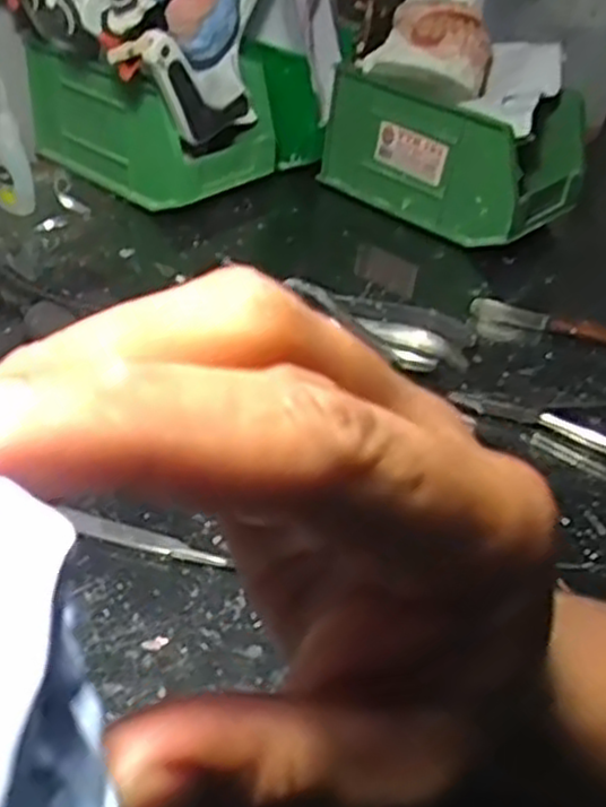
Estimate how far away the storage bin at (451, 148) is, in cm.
61.3
